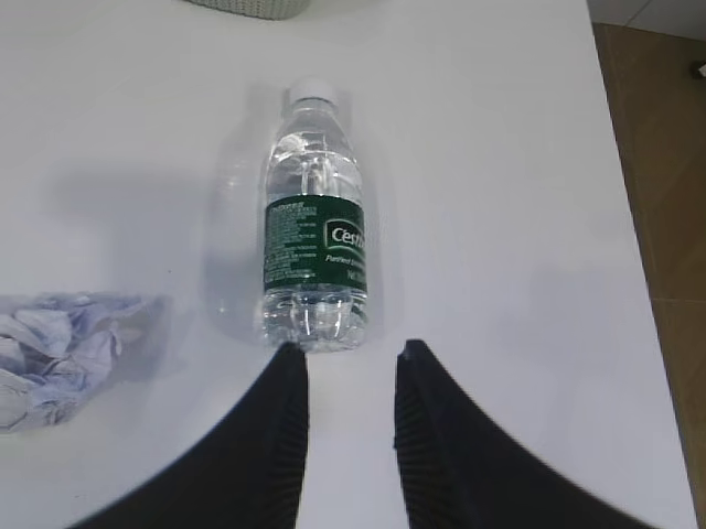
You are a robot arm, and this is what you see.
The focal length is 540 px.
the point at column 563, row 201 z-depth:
41.1 centimeters
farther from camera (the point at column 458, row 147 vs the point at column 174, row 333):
the point at column 458, row 147
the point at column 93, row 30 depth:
38.1 centimeters
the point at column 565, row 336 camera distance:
37.3 centimeters
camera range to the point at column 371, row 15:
43.7 centimeters
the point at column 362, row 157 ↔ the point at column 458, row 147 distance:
7.6 centimeters
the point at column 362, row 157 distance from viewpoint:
39.1 centimeters
